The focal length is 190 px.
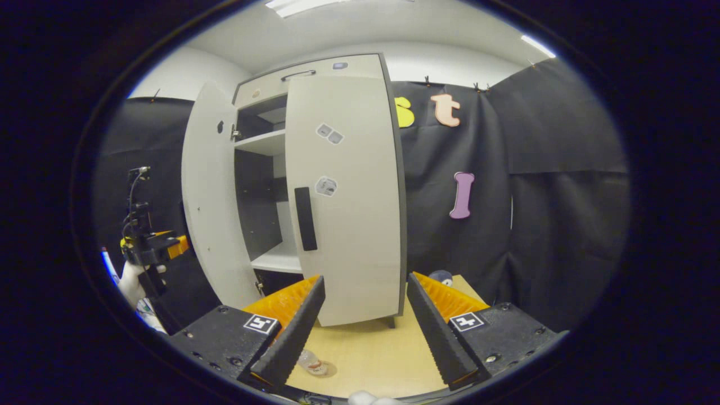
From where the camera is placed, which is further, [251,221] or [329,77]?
[251,221]

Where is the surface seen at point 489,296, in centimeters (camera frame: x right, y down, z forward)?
(99.8, 79.2, 95.3)

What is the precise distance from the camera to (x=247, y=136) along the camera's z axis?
495mm

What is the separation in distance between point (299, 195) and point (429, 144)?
885mm

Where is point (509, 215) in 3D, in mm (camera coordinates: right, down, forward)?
(962, 68, 865)

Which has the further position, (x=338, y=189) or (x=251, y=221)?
(x=251, y=221)

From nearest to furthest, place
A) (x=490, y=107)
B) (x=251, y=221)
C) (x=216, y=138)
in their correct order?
(x=216, y=138) < (x=251, y=221) < (x=490, y=107)

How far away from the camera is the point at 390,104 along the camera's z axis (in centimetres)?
39.3

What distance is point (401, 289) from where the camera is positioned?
18.58 inches

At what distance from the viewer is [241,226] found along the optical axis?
0.48 metres

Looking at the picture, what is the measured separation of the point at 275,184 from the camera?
72.7 centimetres

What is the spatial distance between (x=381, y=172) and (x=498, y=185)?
92.7cm

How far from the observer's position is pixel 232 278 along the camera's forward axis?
0.39 m

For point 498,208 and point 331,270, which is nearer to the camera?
point 331,270

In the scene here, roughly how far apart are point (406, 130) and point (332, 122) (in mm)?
745

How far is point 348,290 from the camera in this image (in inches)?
16.92

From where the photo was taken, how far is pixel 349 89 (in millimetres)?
367

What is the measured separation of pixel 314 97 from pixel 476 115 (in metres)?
1.04

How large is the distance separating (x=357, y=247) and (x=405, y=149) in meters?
0.79

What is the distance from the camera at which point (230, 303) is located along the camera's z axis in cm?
34.7

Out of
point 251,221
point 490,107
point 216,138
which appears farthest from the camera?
point 490,107

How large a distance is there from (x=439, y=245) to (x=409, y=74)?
131.5 centimetres

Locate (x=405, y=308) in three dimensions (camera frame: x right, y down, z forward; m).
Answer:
(0.212, 0.550, 0.712)
